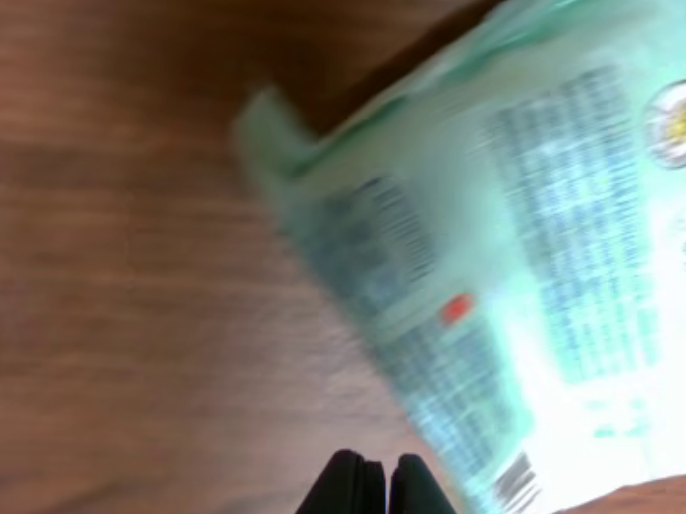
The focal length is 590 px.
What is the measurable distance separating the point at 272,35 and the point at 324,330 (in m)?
0.063

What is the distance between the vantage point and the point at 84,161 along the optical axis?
12.0 cm

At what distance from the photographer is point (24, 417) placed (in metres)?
0.149

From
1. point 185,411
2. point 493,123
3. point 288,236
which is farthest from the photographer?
point 185,411

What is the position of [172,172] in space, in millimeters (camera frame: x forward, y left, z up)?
(120, 34, 17)

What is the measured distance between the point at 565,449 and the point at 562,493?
14mm

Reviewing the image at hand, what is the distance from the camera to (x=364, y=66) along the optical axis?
0.359 feet

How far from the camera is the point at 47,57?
0.111m

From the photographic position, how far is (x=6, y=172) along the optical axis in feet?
0.398

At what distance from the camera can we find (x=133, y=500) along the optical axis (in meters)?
0.161

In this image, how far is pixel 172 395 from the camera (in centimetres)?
14.5

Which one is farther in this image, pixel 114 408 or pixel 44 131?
pixel 114 408

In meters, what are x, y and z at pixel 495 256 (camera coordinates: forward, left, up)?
(0.111, -0.029, 0.000)

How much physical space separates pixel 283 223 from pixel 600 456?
0.296 feet

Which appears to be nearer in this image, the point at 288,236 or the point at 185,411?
the point at 288,236

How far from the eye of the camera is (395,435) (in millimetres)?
148

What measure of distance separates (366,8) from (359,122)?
2.0 centimetres
